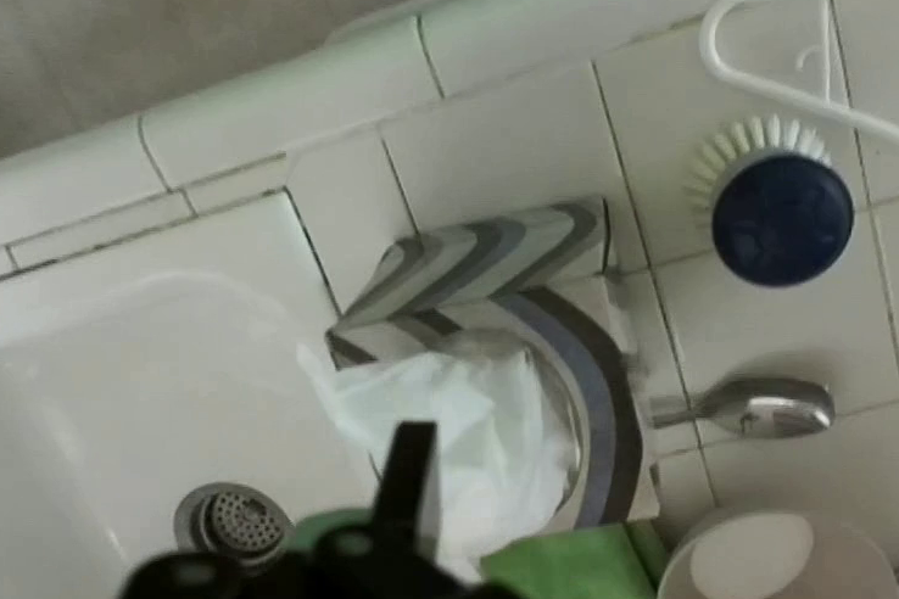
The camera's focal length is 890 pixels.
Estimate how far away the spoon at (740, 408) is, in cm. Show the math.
Physical span: about 7.7 cm
Edges: (683, 408), (832, 408)
Apparent span = 832 - 683 = 149 px
Depth = focal length * physical span / apparent span = 890 * 7.7 / 149 = 46.0 cm
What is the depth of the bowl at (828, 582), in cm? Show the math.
Physical span: about 12.1 cm
Edges: (660, 584), (897, 584)
Apparent span = 897 - 660 = 237 px
Depth = focal length * physical span / apparent span = 890 * 12.1 / 237 = 45.4 cm
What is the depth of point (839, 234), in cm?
37.3
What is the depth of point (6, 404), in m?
0.72
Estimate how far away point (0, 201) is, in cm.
48.5
